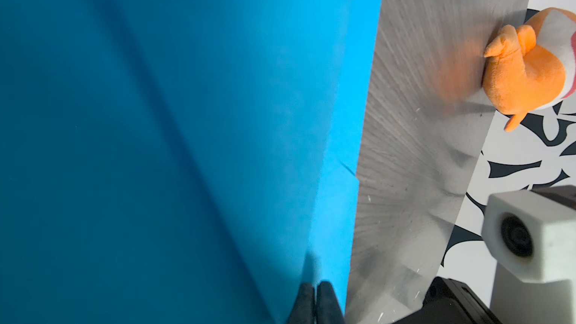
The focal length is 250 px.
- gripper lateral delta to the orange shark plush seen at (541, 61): 27.4 cm right
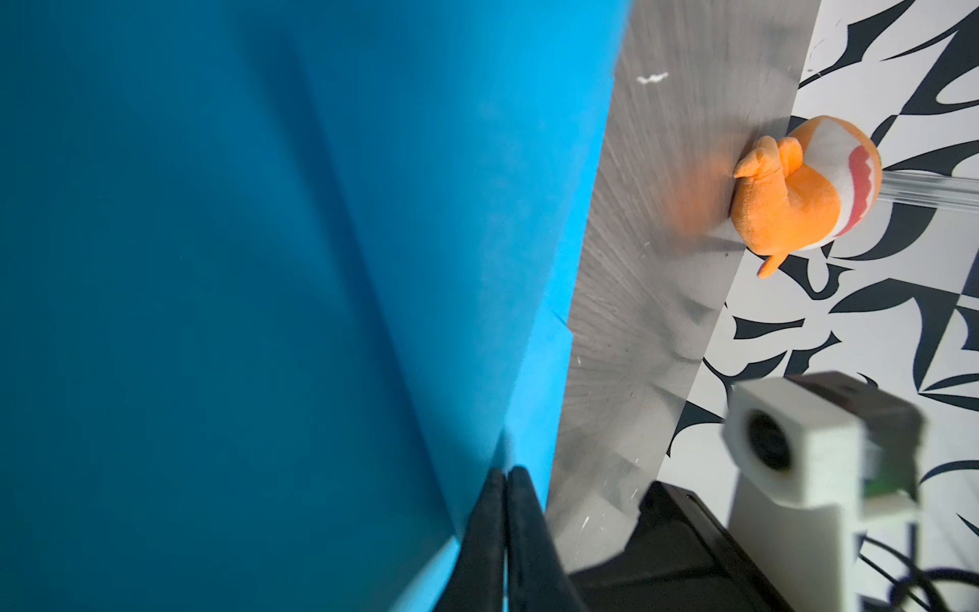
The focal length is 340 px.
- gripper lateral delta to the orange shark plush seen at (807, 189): 27.4 cm right
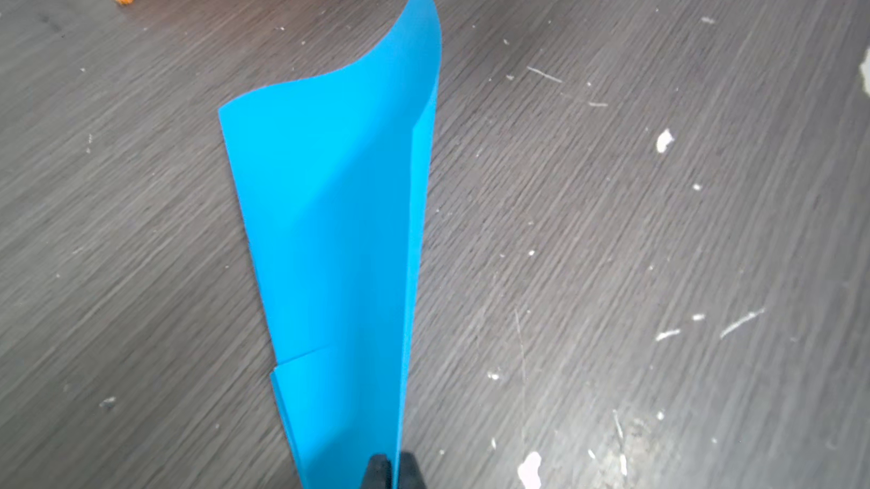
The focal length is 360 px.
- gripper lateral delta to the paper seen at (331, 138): 2.1 cm left
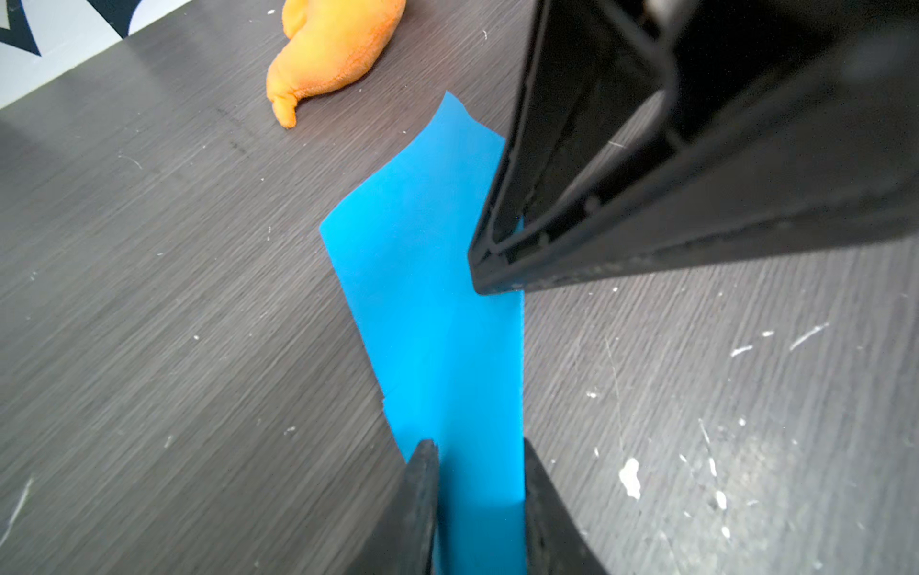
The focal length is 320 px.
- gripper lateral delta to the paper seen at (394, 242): 3.6 cm left
